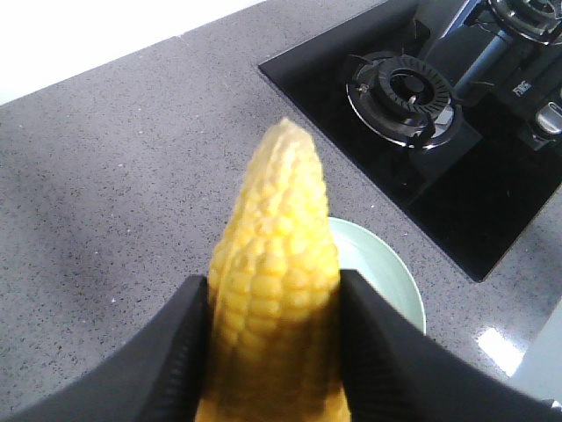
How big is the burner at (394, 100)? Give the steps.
Actual span ≈ 14.4 cm
Edge pixels: (349, 100), (452, 100)
Span in pixels = 452 - 349 = 103 px
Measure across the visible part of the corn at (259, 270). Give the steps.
Actual span ≈ 3.2 cm
Edge pixels: (210, 270), (338, 270)
Span in pixels = 338 - 210 = 128 px
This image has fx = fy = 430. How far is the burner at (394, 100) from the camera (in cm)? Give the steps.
Depth = focal length · actual span / span in pixels = 430 · 14.4 / 103 = 60.1 cm
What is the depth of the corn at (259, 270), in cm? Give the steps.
Depth = focal length · actual span / span in pixels = 430 · 3.2 / 128 = 10.8 cm
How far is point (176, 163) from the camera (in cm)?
50.2
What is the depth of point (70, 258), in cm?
42.2
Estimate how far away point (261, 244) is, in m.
0.101
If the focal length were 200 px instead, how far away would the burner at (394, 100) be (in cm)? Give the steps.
Depth = focal length · actual span / span in pixels = 200 · 14.4 / 103 = 28.0 cm
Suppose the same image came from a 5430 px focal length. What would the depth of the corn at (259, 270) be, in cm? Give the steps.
Depth = focal length · actual span / span in pixels = 5430 · 3.2 / 128 = 135.8 cm
